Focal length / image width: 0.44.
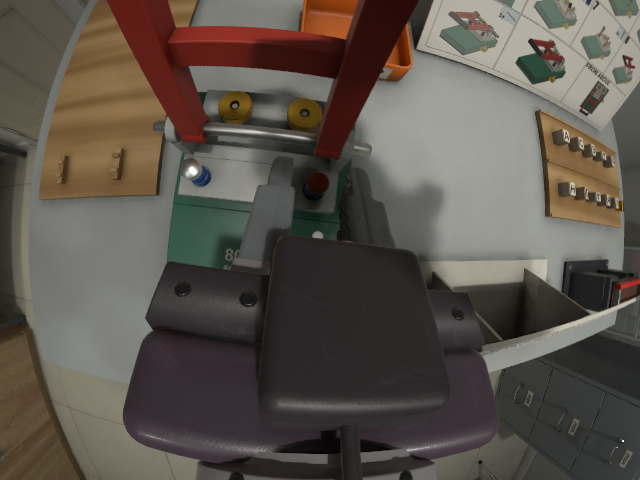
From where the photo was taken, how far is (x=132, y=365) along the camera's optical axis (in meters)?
0.226

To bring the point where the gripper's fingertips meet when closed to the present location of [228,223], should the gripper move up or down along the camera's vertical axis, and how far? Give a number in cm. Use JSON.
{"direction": "down", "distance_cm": 1.9}

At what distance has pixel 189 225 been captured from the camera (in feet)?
0.673

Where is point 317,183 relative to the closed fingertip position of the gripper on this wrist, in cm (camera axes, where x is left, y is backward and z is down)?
(0.0, -0.7, -0.1)

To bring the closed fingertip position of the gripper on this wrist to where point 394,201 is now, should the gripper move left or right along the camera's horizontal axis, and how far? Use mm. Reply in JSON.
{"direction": "right", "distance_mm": 72}

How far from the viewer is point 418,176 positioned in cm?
26.0

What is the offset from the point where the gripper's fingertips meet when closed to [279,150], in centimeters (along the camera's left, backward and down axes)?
(2.9, -4.6, -3.5)

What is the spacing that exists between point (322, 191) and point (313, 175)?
11 mm

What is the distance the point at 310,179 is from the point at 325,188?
10 mm

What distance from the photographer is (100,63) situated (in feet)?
0.670

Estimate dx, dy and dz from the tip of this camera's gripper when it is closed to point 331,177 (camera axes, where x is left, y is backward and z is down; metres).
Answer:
(-0.010, -0.038, -0.012)

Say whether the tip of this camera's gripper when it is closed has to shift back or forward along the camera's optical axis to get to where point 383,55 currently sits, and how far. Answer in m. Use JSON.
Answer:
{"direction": "back", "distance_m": 0.078}

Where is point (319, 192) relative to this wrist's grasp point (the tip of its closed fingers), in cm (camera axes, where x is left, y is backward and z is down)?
(-0.1, -0.9, 0.4)

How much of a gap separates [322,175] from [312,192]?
12mm

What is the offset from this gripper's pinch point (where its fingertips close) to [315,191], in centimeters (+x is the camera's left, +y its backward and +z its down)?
(0.1, -0.9, 0.3)

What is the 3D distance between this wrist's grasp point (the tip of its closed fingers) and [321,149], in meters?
0.019

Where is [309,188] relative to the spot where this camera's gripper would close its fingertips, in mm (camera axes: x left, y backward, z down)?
(5, -9, 2)

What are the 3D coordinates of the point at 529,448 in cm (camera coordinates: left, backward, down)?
(-157.8, -126.8, 157.0)

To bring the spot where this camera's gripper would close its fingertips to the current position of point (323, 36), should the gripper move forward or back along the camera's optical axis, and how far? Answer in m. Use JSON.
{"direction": "back", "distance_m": 0.070}

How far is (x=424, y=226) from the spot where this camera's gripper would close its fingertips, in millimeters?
150
